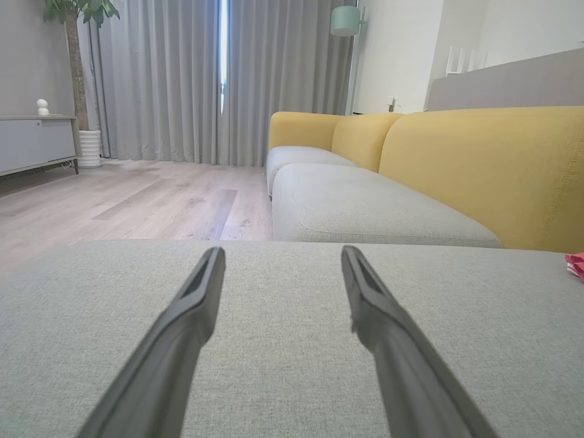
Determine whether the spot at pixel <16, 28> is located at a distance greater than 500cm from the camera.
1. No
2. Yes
1. No
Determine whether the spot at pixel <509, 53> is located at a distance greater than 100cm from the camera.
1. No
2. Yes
2. Yes
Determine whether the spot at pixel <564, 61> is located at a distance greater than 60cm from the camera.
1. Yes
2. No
1. Yes
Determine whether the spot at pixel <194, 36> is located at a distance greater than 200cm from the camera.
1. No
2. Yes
2. Yes
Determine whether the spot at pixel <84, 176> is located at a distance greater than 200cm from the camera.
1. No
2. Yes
2. Yes
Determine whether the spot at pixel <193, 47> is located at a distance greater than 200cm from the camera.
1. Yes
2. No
1. Yes
